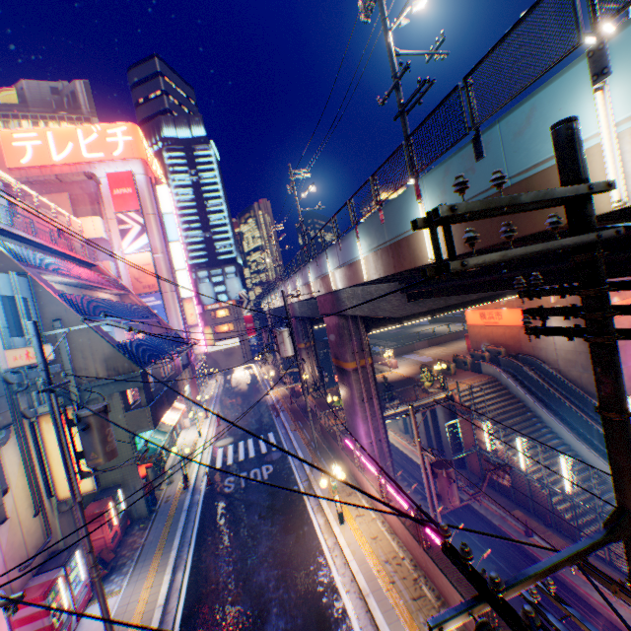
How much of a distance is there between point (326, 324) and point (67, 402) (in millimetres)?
14118

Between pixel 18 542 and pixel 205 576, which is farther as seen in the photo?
pixel 205 576

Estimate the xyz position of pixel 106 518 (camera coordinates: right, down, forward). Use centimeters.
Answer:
(-903, 877, 1366)

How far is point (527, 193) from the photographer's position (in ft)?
8.41

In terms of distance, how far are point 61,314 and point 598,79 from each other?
20.0 metres

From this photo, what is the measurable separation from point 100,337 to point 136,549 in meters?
9.73

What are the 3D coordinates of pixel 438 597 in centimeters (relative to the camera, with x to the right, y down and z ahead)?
(345, 794, 887)

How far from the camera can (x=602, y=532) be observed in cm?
297

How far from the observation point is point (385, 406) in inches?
894

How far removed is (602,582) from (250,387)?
3935 cm

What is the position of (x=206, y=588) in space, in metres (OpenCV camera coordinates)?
(-3.85, 9.64, 11.16)

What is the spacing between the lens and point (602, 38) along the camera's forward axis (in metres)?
4.75

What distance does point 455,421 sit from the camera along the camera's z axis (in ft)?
79.0

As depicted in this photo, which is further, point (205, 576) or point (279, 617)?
point (205, 576)

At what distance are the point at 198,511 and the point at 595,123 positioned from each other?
19.8m

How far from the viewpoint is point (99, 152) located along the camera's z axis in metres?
34.6

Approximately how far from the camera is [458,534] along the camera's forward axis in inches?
781

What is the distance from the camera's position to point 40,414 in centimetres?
1172

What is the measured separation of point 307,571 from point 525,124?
1419cm

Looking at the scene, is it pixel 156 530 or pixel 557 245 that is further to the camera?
pixel 156 530

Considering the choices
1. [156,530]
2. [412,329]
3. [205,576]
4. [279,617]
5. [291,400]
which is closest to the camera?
[279,617]

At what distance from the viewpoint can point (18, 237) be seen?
1983cm

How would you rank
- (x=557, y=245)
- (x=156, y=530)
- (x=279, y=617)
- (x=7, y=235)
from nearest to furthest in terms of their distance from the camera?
(x=557, y=245)
(x=279, y=617)
(x=156, y=530)
(x=7, y=235)
